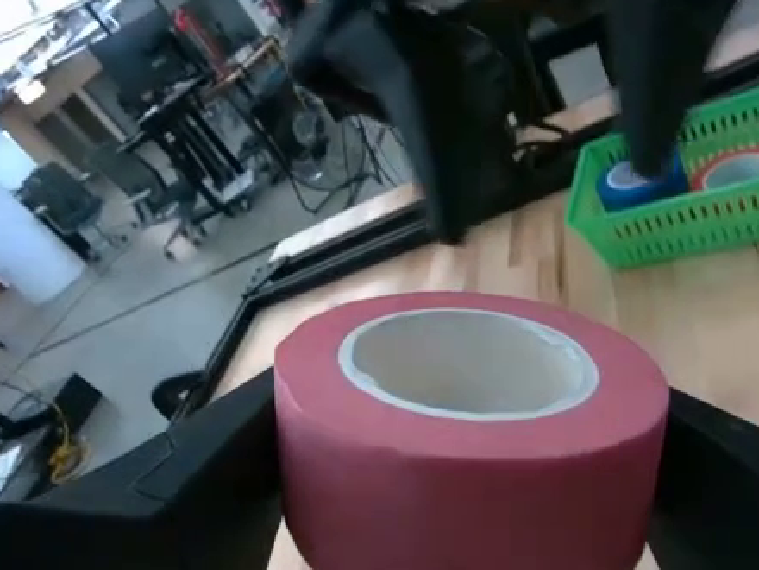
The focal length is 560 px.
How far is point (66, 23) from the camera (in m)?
4.370
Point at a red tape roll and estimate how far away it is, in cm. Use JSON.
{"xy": [746, 164], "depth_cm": 40.2}
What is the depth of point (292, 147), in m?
4.070
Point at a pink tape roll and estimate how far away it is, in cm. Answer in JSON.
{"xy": [426, 367], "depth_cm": 11.1}
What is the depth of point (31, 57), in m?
4.412
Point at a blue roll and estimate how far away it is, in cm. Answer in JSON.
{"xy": [627, 190], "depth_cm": 41.3}
